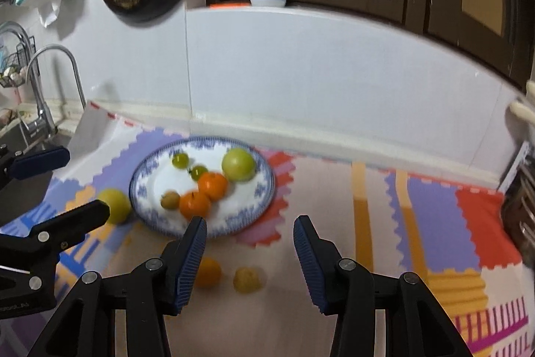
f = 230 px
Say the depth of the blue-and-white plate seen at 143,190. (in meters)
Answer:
About 0.308 meters.
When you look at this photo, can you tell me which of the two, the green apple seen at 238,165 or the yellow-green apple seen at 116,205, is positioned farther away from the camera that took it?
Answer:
The green apple.
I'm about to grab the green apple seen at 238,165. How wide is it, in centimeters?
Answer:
About 5.0 centimeters.
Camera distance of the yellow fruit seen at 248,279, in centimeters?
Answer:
About 19.6 centimeters.
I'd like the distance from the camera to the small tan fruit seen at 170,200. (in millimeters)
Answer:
About 279 millimeters.
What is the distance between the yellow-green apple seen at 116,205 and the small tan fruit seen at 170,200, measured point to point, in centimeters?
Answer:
About 7.2 centimeters.
